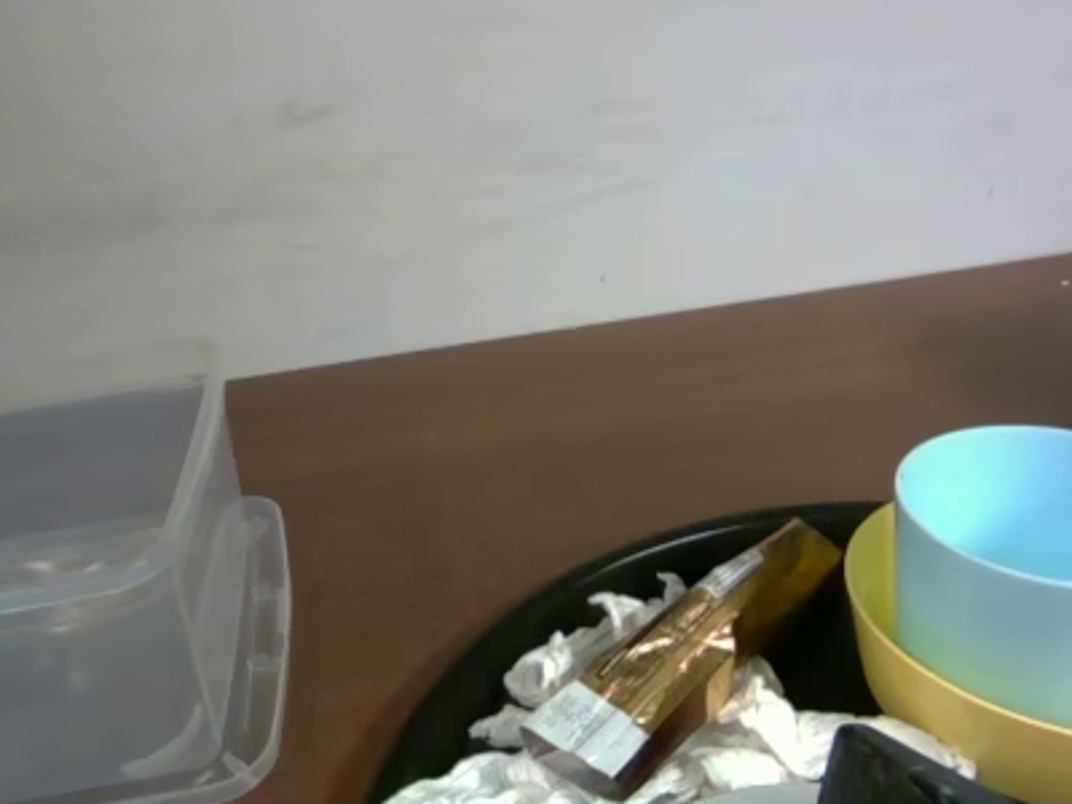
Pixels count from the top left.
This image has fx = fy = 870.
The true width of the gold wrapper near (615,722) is 3.1 cm.
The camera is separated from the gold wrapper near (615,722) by 25.5 cm.
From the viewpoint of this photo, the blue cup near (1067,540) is 26.2 cm away.
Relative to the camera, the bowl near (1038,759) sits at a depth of 23.5 cm.
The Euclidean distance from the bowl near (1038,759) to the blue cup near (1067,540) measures 7.0 cm.
